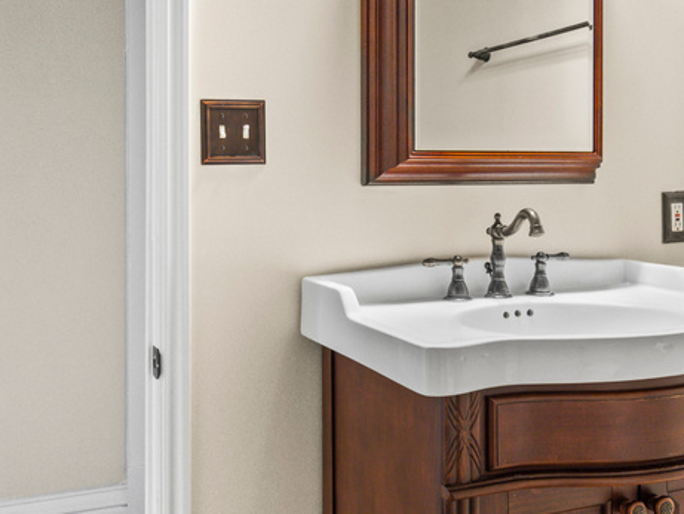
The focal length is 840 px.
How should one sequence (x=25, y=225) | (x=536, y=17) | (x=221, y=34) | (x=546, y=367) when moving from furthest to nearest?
(x=25, y=225) > (x=536, y=17) > (x=221, y=34) > (x=546, y=367)

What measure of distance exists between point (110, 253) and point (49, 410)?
487 mm

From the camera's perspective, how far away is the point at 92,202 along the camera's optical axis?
8.01ft

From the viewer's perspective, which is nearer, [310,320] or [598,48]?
[310,320]

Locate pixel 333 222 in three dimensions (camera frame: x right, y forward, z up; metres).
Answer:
(-0.02, 1.58, 0.07)

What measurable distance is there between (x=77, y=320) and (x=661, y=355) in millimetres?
1745

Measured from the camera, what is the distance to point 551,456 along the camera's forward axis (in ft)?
3.94

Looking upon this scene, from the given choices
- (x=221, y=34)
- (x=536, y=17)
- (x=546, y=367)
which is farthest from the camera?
(x=536, y=17)

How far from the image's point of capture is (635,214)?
1885 millimetres

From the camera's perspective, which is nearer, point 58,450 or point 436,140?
point 436,140

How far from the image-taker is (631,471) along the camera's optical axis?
1.23 m

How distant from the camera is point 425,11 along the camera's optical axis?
1.62m

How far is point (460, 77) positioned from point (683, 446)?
0.80m

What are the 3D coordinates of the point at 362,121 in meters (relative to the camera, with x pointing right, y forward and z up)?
(0.04, 1.60, 0.26)

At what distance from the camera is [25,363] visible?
238 cm

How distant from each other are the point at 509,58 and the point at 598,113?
239 mm

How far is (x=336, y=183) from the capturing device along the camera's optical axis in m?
1.58

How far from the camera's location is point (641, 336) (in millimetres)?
1172

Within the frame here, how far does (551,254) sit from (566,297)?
0.12m

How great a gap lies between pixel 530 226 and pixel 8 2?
1.58 m

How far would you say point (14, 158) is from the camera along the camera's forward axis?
2341mm

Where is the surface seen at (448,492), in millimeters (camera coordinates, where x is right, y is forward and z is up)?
(144, 1146, -319)

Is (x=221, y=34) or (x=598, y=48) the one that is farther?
(x=598, y=48)
